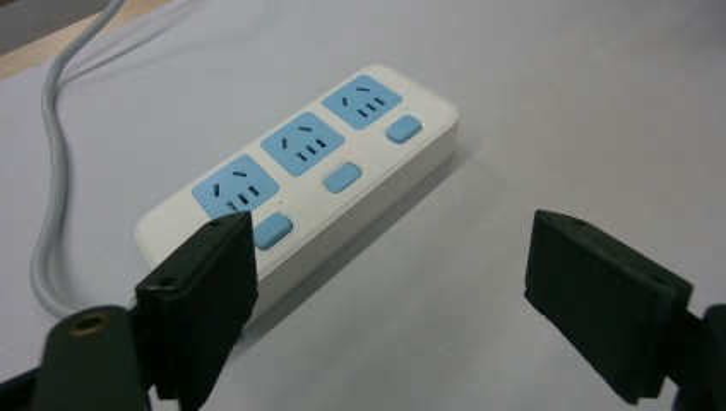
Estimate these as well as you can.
### Check whether the distance from the camera to the surface at (x=603, y=43) is below 48 cm.
yep

### Check whether the distance from the camera to the surface at (x=697, y=43) is below 40 cm.
yep

### Check whether the distance from the camera to the surface at (x=367, y=177) is below 31 cm.
yep

